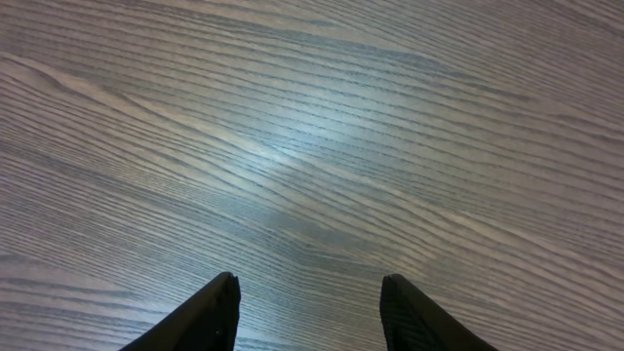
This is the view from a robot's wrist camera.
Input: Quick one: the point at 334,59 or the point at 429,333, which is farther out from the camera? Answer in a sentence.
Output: As for the point at 429,333 and the point at 334,59, the farther away is the point at 334,59.
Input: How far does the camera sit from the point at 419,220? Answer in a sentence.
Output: The point at 419,220 appears at a camera distance of 28.5 cm.
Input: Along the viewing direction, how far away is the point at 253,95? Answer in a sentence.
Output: The point at 253,95 has a depth from the camera of 27.7 cm.
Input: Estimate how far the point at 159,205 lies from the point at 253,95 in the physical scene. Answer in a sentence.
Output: Between the point at 253,95 and the point at 159,205, the distance is 12.7 cm.
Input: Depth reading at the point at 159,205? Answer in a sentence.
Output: In this image, the depth of the point at 159,205 is roughly 27.6 cm.
